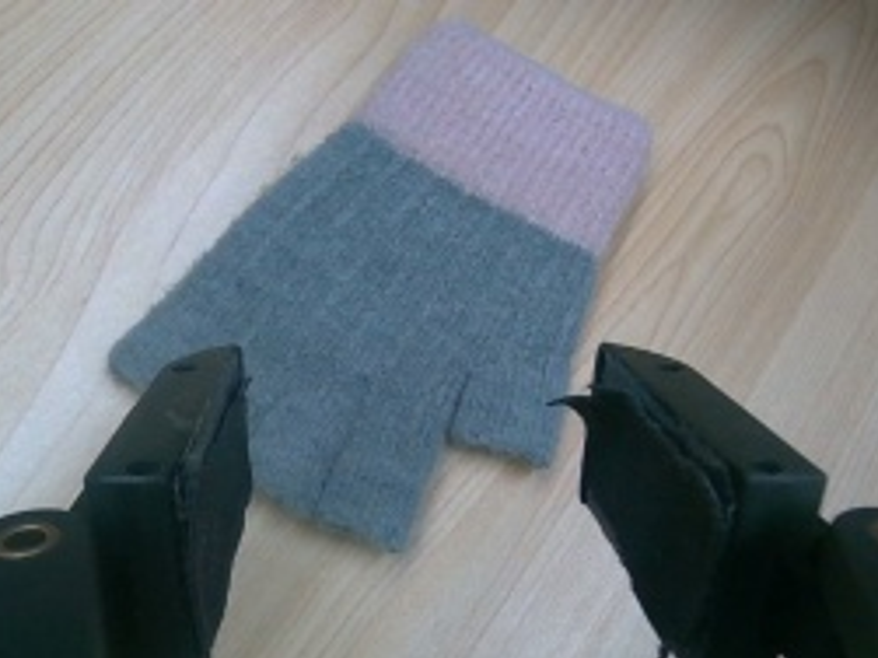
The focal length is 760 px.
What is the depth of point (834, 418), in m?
0.23
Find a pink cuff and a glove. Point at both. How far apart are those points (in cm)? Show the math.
Pink cuff: at (473, 110), depth ≈ 23.8 cm
Glove: at (397, 281), depth ≈ 21.4 cm
Gap across the image ≈ 6.4 cm
Depth gap = 23.8 − 21.4 = 2.4 cm
Total distance = √(gap across the image² + depth gap²) = √(6.4² + 2.4²) = 6.8 cm
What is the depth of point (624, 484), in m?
0.10
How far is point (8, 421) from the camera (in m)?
0.20
